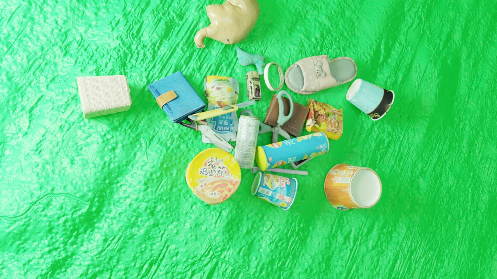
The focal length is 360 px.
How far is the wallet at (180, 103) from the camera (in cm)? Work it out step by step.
Edge pixels: (157, 80), (186, 118)
True size across the view ≈ 12.7 cm
Size in the image = √((186 − 157)² + (118 − 80)²) = 48 px
Depth = focal length × true size ÷ size in the image = 360 × 12.7 ÷ 48 = 95.2 cm
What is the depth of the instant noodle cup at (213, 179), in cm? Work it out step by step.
Edge pixels: (213, 147), (213, 204)
True size across the view ≈ 14.9 cm
Size in the image = 204 − 147 = 57 px
Depth = focal length × true size ÷ size in the image = 360 × 14.9 ÷ 57 = 94.1 cm
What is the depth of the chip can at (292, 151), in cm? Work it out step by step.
Edge pixels: (255, 159), (329, 142)
True size across the view ≈ 21.9 cm
Size in the image = √((329 − 255)² + (159 − 142)²) = 76 px
Depth = focal length × true size ÷ size in the image = 360 × 21.9 ÷ 76 = 103.7 cm
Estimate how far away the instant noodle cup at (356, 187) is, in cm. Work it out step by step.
Edge pixels: (324, 187), (381, 187)
True size across the view ≈ 17.8 cm
Size in the image = 381 − 324 = 57 px
Depth = focal length × true size ÷ size in the image = 360 × 17.8 ÷ 57 = 112.4 cm
